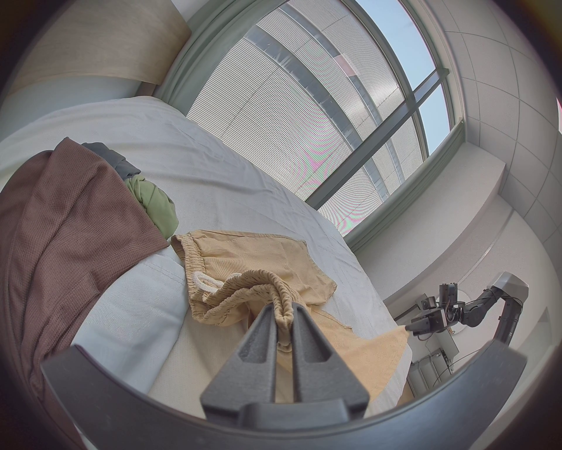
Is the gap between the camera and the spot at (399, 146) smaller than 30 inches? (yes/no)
no
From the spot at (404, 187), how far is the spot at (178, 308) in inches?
about 87.7 inches
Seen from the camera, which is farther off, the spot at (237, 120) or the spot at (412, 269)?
the spot at (412, 269)
